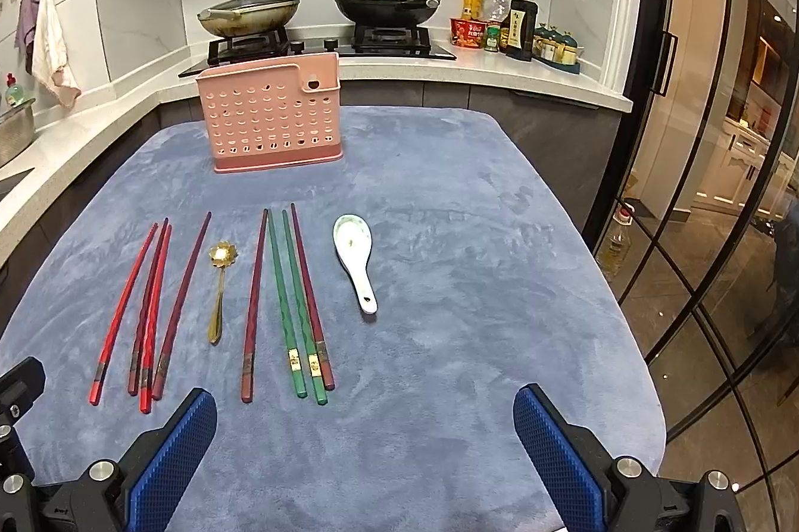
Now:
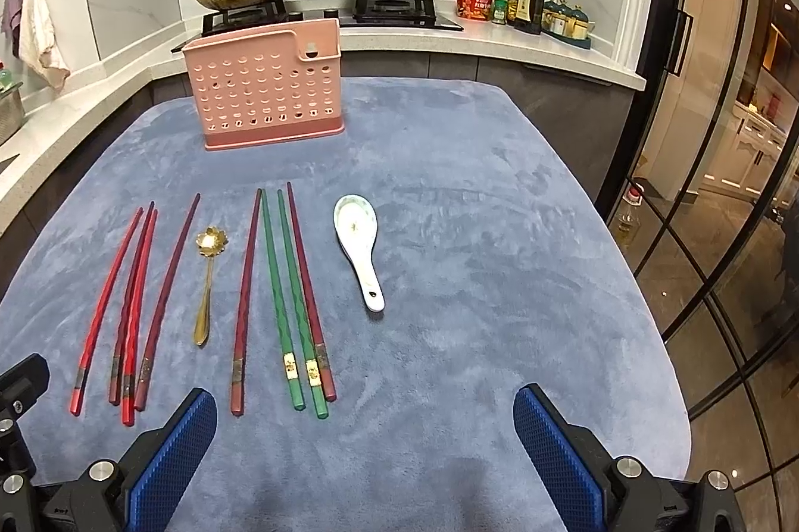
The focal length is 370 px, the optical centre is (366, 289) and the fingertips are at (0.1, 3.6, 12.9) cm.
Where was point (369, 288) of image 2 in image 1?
[364, 294]
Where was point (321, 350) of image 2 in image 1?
[322, 346]
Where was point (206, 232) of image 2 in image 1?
[218, 246]
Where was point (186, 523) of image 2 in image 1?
[197, 497]
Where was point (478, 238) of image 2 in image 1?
[461, 252]
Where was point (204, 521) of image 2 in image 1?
[214, 495]
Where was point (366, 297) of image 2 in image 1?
[361, 302]
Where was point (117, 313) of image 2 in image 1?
[135, 315]
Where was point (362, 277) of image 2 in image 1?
[358, 286]
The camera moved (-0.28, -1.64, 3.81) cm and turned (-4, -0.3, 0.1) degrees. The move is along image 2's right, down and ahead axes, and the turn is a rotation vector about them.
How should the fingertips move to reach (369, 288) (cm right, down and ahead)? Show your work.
Match in image 1: (364, 294)
Lens distortion: small
With the camera's turn undone = (364, 294) rotated by (4, 0.3, -0.1) degrees = (366, 268)
Disparity in y = 268 - 288 = -20 px
Pixels from centre = 268 - 289 = -21 px
Depth = (focal length · move down - pixels from centre · move ahead) / disparity = (370 · (-1.64) - (-21) · 3.81) / (-20) = (-606.8 - (-80.01)) / (-20) = -526.79 / (-20) = 26.3 cm
Right of the camera = (x - centre x) · depth / focal length = (369 - 366) · 26.3 / 370 = 0.2 cm
Down from the camera = (y - centre y) · depth / focal length = (288 - 289) · 26.3 / 370 = -0.1 cm
Offset = (right, down, depth) - fingertips = (0.2, -0.1, 26.3) - (0.1, 3.6, 12.9) = (0.1, -3.7, 13.4) cm
Between the fingers? no
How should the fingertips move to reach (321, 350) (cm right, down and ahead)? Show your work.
Match in image 1: (322, 346)
Lens distortion: small
With the camera's turn undone = (322, 346) rotated by (4, 0.3, -0.1) degrees = (324, 320)
Disparity in y = 320 - 350 = -30 px
Pixels from centre = 320 - 289 = 31 px
Depth = (focal length · move down - pixels from centre · move ahead) / disparity = (370 · (-1.64) - 31 · 3.81) / (-30) = (-606.8 - 118.11) / (-30) = -724.91 / (-30) = 24.2 cm
Right of the camera = (x - centre x) · depth / focal length = (321 - 366) · 24.2 / 370 = -2.9 cm
Down from the camera = (y - centre y) · depth / focal length = (350 - 289) · 24.2 / 370 = 4.0 cm
Offset = (right, down, depth) - fingertips = (-2.9, 4.0, 24.2) - (0.1, 3.6, 12.9) = (-3.0, 0.4, 11.3) cm
Between the fingers? no
